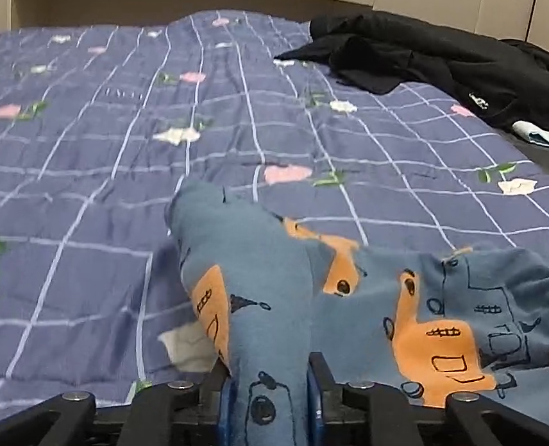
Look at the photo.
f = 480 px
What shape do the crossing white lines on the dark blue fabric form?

Squares, like a grid

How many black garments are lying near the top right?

One

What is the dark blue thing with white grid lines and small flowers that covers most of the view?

A bed sheet or cover

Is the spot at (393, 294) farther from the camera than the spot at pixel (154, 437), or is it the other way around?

The spot at (393, 294).

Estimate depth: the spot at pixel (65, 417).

Roughly 3.2 inches from the viewpoint.

